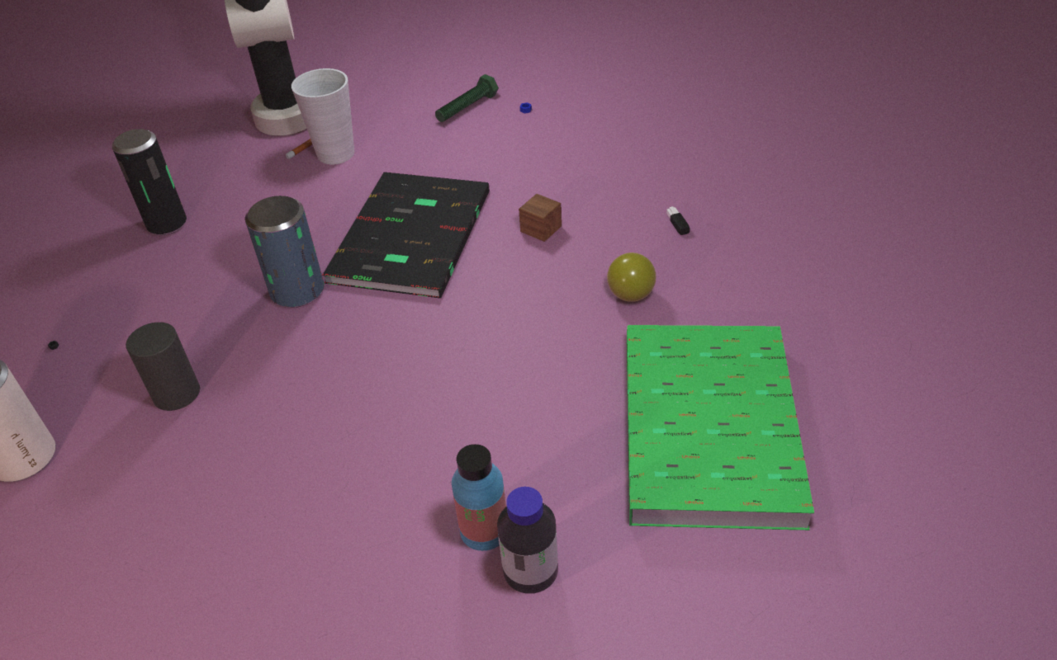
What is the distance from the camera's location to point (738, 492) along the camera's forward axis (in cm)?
86.3

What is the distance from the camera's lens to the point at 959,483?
35.09 inches

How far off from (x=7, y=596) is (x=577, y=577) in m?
0.521

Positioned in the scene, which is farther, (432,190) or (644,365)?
(432,190)

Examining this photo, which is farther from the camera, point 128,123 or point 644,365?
point 128,123

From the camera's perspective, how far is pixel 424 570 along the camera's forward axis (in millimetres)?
853

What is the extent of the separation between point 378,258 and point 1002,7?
1.151 metres

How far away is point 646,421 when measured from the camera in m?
0.929

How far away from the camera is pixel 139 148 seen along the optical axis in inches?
44.99

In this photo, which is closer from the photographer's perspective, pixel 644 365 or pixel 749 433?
pixel 749 433

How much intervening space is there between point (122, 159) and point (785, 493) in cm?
86.7

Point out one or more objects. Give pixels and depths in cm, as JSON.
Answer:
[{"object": "bottle", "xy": [478, 497], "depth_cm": 81.0}, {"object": "can", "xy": [149, 181], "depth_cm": 117.2}]

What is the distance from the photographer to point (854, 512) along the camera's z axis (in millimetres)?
874

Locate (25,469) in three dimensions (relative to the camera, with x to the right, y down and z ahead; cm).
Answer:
(-50.6, 14.0, 94.0)

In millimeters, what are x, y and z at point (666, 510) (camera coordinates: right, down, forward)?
(127, 165, 858)

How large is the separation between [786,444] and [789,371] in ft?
0.418

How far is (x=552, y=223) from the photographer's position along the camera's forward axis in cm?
117.8

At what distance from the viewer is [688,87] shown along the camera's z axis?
1432 millimetres
